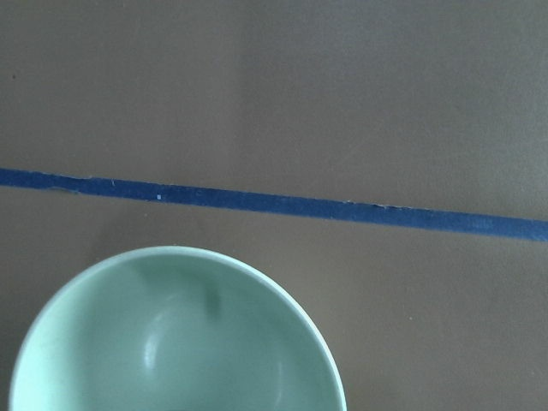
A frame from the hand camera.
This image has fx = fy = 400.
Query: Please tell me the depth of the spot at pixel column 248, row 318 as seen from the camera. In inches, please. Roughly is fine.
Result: 8 in
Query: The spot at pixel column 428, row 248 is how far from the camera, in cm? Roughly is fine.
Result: 21 cm
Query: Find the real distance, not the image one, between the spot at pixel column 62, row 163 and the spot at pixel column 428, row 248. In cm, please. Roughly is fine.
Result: 21 cm
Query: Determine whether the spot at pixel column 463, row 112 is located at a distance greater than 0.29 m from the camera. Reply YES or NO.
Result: NO
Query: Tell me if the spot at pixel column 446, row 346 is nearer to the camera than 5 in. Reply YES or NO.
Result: NO
